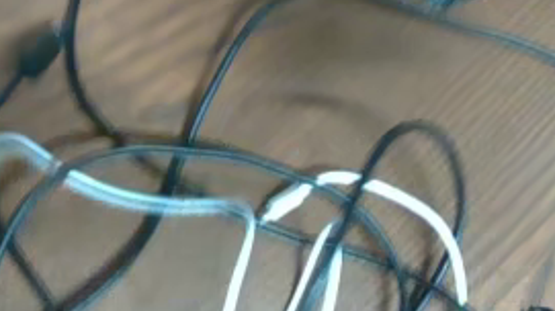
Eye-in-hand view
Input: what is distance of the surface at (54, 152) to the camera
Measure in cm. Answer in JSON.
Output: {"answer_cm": 30.5}
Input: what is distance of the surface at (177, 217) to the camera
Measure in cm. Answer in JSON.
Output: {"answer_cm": 31.3}
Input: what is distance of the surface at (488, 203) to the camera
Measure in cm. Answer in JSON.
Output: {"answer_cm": 35.9}
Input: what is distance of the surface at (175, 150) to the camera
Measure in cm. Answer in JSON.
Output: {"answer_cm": 31.8}
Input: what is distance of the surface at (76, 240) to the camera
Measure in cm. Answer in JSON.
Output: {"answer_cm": 29.7}
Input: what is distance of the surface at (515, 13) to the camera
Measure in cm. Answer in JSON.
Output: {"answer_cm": 40.0}
